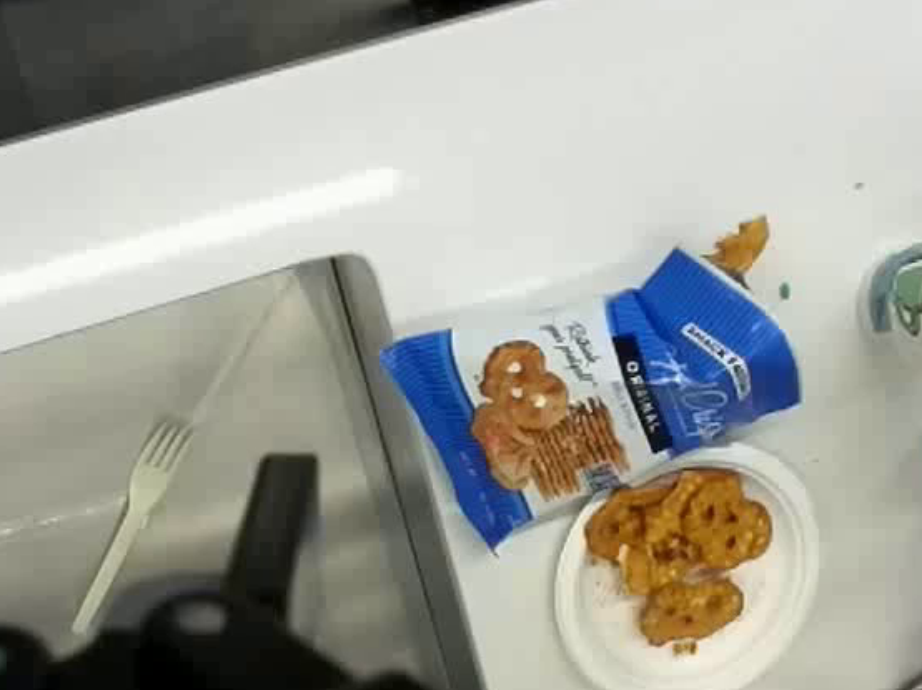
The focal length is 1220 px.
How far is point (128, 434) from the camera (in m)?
0.76
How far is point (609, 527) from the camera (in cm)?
63.4
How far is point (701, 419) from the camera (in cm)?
56.3
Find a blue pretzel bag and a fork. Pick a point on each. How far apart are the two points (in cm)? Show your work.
Blue pretzel bag: at (565, 393), depth: about 55.7 cm
Fork: at (158, 459), depth: about 76.6 cm
Offset across the image: about 23.2 cm
Depth offset = 76.6 - 55.7 = 20.9 cm
Straight-line distance = sqrt(offset across the image^2 + depth offset^2) = sqrt(23.2^2 + 20.9^2) = 31.2 cm
